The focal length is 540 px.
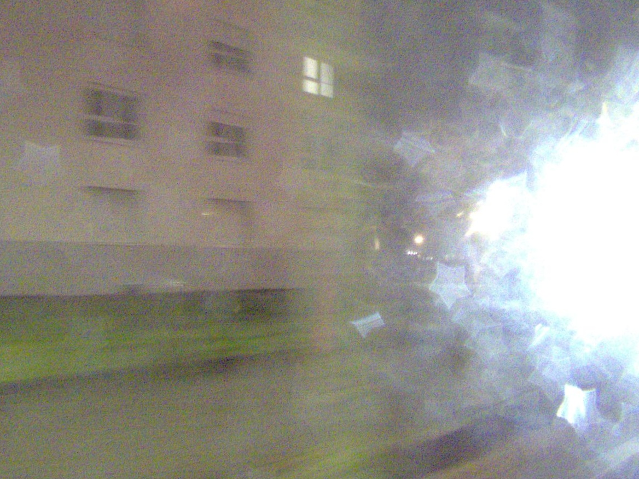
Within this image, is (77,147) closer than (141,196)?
Yes

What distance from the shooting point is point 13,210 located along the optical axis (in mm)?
13130

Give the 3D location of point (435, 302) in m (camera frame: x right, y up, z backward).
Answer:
(3.10, -1.63, -14.58)

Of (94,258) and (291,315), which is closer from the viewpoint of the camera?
(291,315)

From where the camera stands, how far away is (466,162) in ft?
199

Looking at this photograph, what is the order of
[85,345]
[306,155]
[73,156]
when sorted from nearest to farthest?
[85,345] → [73,156] → [306,155]

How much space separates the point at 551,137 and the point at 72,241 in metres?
12.6

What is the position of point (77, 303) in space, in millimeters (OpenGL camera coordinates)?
(-5216, -1341, -11552)

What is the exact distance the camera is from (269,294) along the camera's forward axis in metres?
15.1

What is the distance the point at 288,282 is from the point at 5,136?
9.55 meters

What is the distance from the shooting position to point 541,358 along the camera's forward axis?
25.9 feet

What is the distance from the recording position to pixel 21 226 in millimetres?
13237

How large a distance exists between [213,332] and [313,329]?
5.24ft

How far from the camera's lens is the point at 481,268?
544 cm

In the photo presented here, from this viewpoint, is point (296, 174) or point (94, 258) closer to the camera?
point (94, 258)

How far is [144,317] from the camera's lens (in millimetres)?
9979

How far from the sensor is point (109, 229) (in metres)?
14.8

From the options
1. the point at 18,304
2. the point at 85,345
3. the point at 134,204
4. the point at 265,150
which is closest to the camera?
the point at 85,345

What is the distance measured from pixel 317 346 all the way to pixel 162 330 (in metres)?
2.57

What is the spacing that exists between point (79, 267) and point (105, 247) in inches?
33.7

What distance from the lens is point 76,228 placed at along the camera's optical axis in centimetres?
1412

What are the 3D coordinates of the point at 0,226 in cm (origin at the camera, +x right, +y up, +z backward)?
(-771, 29, -1293)

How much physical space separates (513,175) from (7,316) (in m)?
64.4
